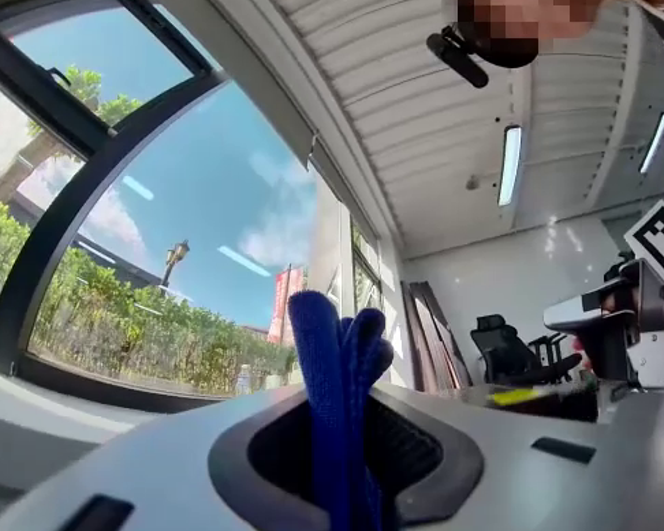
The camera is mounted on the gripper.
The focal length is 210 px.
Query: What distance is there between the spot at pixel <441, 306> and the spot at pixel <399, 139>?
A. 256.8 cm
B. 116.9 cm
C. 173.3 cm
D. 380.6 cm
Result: A
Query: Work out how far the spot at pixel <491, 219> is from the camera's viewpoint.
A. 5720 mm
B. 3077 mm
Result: B
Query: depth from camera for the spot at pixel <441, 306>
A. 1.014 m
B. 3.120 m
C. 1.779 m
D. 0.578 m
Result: B
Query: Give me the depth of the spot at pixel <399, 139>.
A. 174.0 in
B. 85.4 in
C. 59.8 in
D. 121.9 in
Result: B
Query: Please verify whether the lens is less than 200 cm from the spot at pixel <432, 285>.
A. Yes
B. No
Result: B
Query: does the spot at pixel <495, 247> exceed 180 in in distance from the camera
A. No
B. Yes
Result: A
